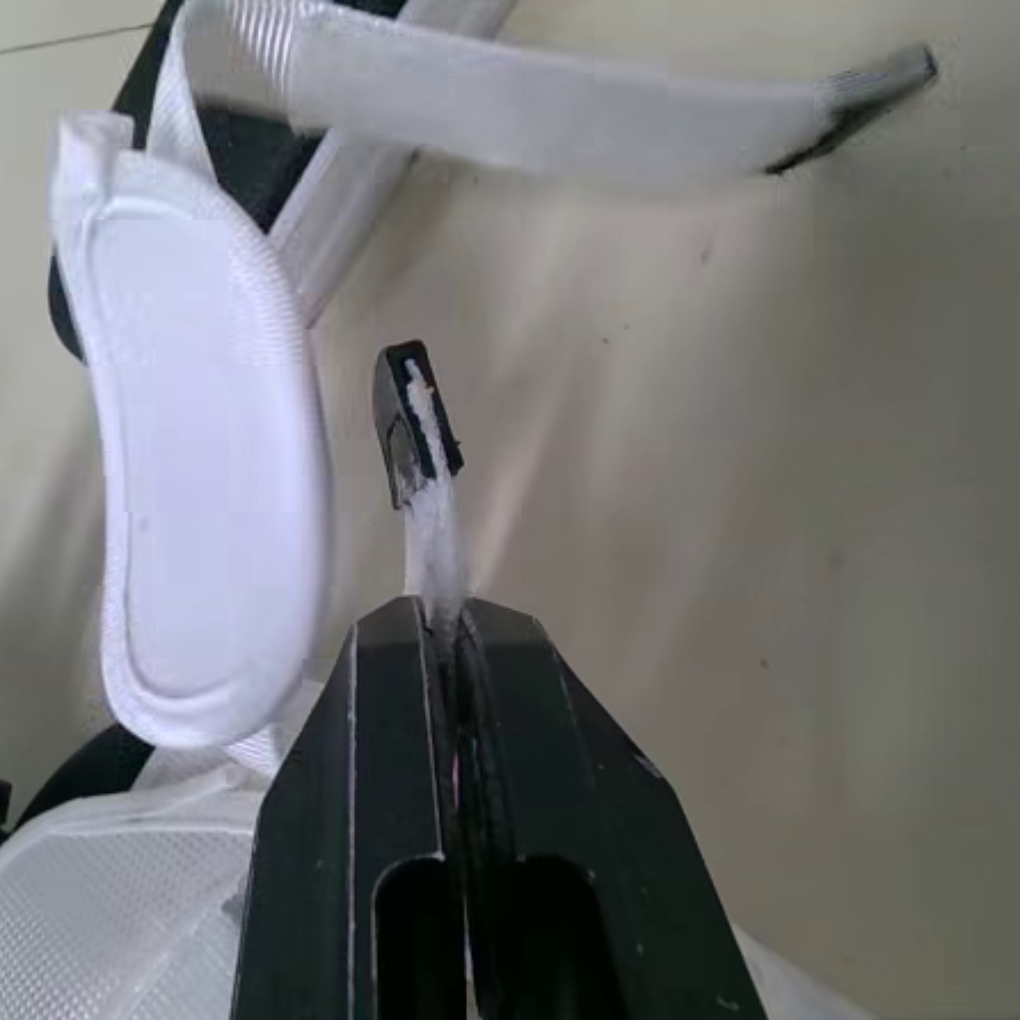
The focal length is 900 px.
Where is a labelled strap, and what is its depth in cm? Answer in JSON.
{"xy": [312, 62], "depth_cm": 12.0}
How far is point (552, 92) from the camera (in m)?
0.130
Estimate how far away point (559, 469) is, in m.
0.150
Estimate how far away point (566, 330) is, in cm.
15.5
